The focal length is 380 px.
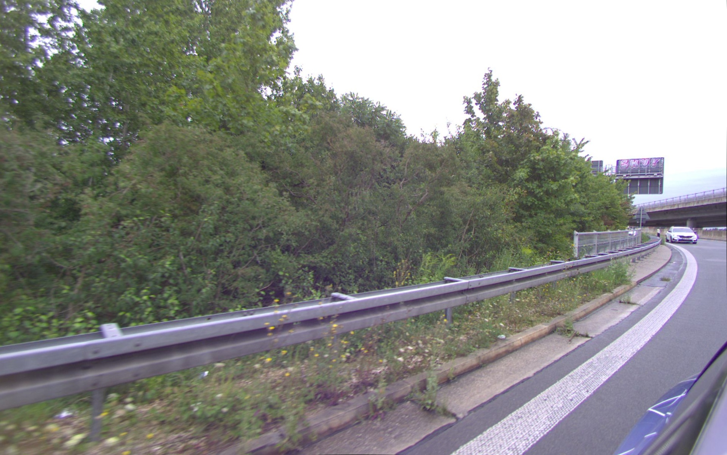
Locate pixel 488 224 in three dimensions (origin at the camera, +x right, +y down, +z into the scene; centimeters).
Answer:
(349, 4, 1012)

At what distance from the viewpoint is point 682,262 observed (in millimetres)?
15308

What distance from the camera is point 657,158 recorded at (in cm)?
4540

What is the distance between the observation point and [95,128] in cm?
1021

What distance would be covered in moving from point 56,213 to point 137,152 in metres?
1.26

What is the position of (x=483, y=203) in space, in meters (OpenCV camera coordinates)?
(3.13, -0.46, 9.40)

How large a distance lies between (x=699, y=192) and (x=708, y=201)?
3103 mm

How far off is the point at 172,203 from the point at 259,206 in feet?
4.35

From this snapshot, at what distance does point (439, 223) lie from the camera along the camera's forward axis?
30.4ft

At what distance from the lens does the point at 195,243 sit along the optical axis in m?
5.28

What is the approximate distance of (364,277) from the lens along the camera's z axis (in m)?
8.05

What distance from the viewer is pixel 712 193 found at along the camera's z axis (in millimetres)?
53690

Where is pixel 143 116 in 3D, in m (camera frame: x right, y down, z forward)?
(-3.18, -1.51, 5.56)

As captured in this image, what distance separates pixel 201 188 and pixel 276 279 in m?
1.80

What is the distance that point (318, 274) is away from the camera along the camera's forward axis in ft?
22.3

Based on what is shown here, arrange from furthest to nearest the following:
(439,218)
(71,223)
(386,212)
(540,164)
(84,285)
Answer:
(540,164) → (439,218) → (386,212) → (84,285) → (71,223)

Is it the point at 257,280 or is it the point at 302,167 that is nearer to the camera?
the point at 257,280

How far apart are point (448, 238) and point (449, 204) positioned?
792 millimetres

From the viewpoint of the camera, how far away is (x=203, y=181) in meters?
5.21

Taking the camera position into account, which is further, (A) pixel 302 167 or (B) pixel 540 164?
(B) pixel 540 164

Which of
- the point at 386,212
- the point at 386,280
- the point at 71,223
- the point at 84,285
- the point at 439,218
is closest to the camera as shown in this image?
the point at 71,223

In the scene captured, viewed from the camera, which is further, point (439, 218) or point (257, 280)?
point (439, 218)

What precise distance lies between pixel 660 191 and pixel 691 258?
34.5 m
